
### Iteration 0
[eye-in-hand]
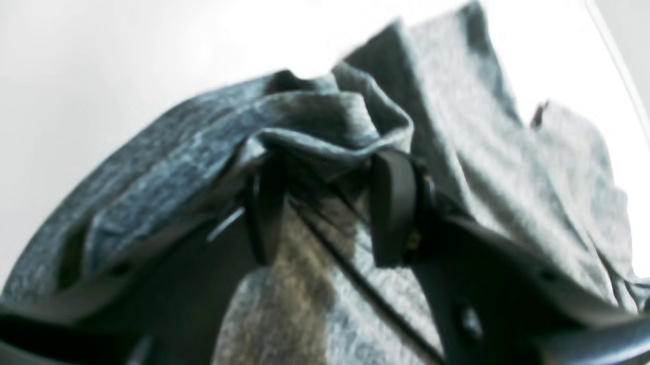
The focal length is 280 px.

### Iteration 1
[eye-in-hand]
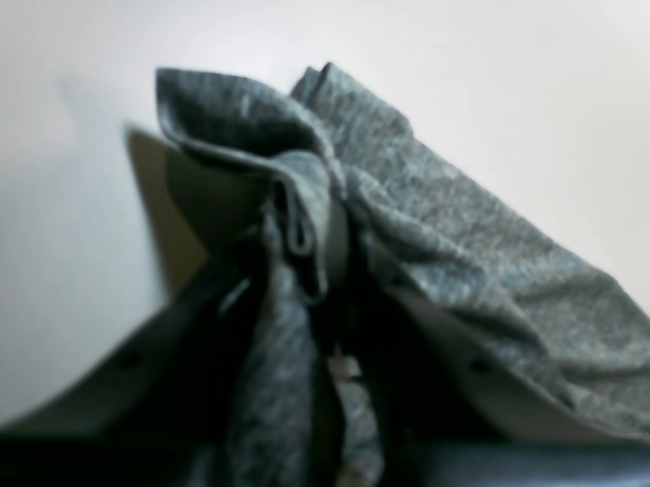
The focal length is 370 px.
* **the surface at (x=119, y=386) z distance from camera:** 6 cm
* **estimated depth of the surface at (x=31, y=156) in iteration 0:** 9 cm
